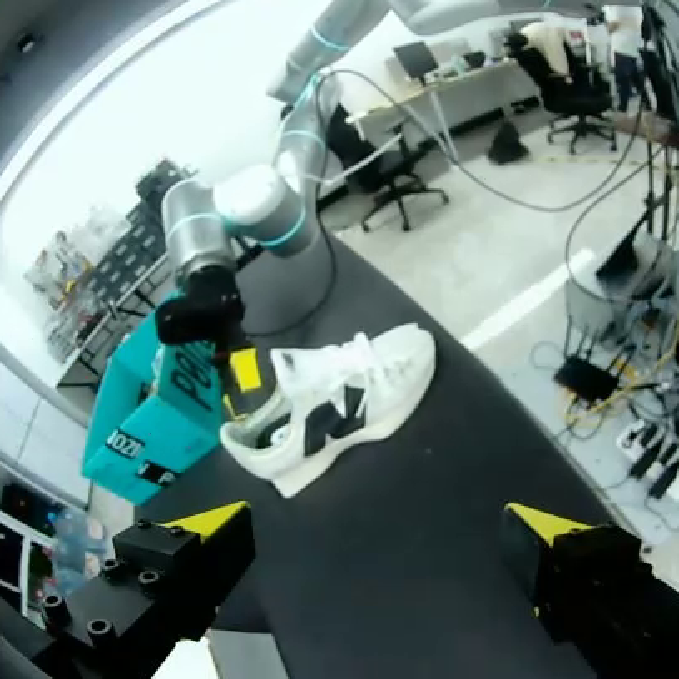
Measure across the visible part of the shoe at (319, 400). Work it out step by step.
True span ~ 27.9 cm
Edge pixels: (232, 454), (429, 332)
Span in pixels = sqrt((429 - 232)**2 + (454 - 332)**2) = 232 px
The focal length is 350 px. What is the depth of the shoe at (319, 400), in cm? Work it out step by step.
Distance from the camera = focal length * true span / span in pixels = 350 * 27.9 / 232 = 42.1 cm
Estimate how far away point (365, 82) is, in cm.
242.8
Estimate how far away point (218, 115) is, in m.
2.175
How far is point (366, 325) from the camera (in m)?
0.579
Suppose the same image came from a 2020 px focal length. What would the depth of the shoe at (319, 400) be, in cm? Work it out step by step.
Distance from the camera = focal length * true span / span in pixels = 2020 * 27.9 / 232 = 242.9 cm
